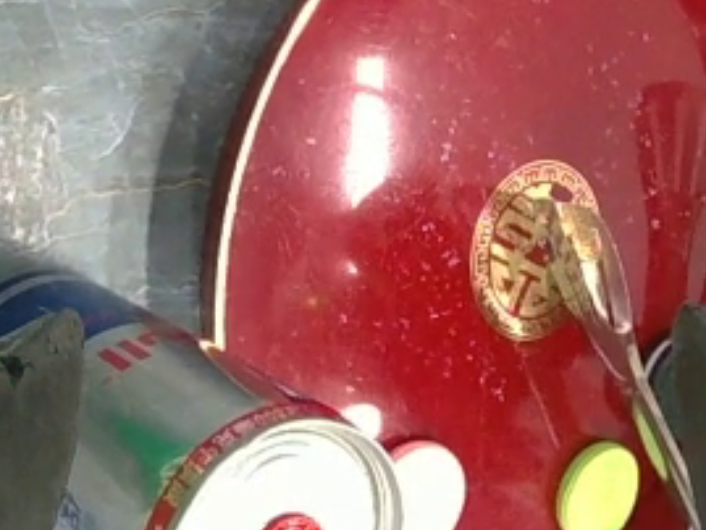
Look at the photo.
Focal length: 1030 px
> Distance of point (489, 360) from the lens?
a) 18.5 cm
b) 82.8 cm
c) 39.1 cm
c
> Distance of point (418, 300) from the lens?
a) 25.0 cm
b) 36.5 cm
b
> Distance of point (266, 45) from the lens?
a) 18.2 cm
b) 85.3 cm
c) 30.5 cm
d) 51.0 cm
c
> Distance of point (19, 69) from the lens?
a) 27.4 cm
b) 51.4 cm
a
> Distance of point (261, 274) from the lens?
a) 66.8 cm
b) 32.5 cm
b
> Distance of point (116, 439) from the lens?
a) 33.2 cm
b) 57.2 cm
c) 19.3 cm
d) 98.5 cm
c
